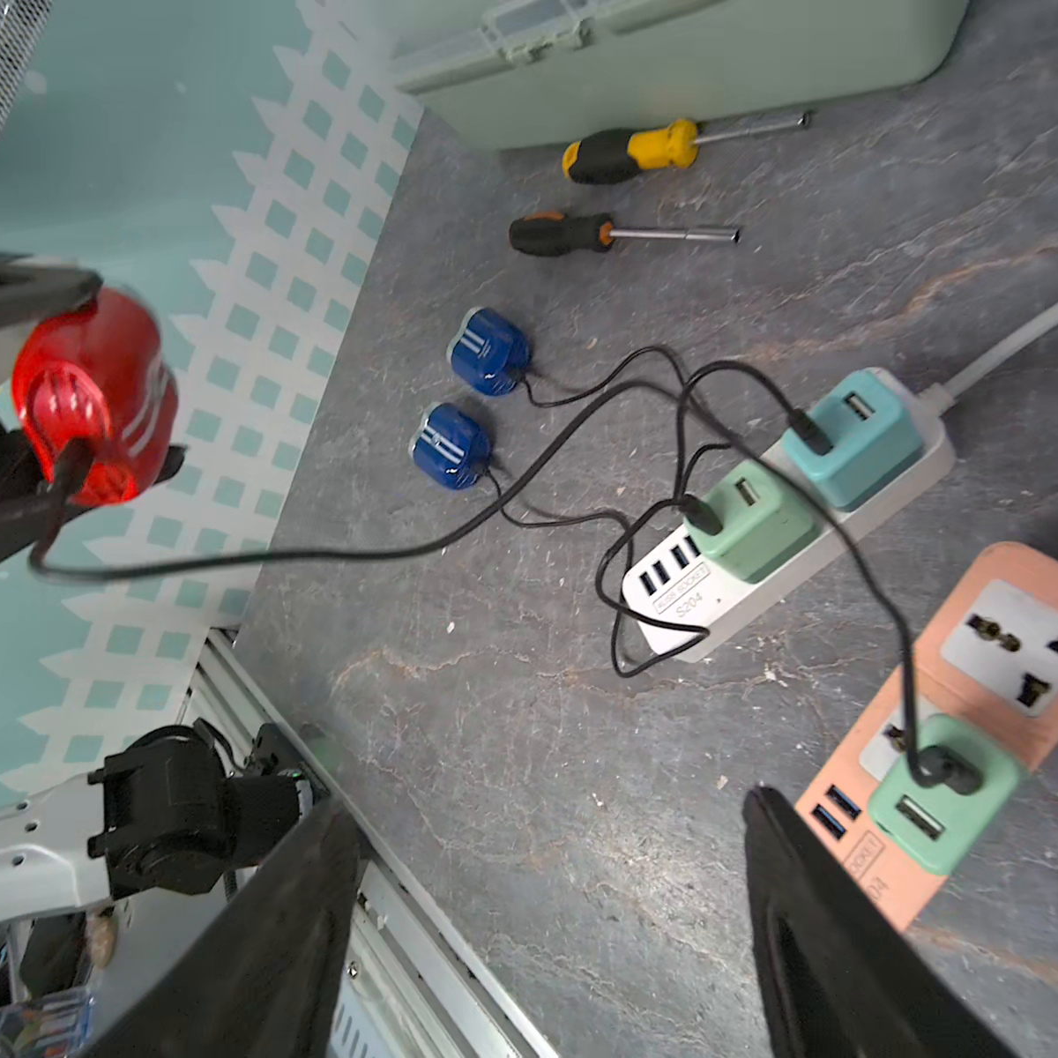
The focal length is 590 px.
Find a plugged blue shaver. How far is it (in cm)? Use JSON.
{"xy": [493, 346], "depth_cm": 45.1}
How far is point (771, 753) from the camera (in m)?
0.28
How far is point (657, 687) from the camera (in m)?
0.33
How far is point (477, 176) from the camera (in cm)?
59.1
